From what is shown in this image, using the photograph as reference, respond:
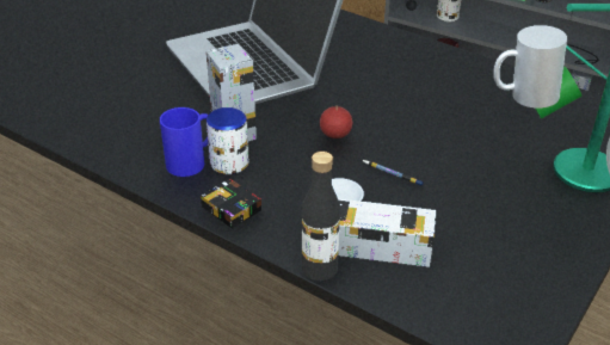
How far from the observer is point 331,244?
1239mm

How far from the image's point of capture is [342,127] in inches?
61.51

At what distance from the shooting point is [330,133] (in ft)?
5.154

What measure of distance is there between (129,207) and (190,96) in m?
1.117

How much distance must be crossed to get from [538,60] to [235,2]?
1.034 m

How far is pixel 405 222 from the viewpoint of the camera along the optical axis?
1.293 metres

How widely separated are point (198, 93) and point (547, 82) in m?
0.778

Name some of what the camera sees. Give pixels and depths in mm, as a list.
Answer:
- laptop (273, 31): 1876 mm
- box (232, 82): 1492 mm

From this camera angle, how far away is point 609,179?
1475 millimetres

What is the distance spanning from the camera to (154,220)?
268.8 centimetres

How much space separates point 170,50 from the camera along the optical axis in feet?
6.147

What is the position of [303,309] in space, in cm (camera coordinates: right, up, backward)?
(-0.4, -41.7, -236.7)

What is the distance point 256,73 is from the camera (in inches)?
69.91

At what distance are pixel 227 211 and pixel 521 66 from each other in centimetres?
56.1

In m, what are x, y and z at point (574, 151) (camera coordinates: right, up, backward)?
(0.544, 0.044, -1.548)
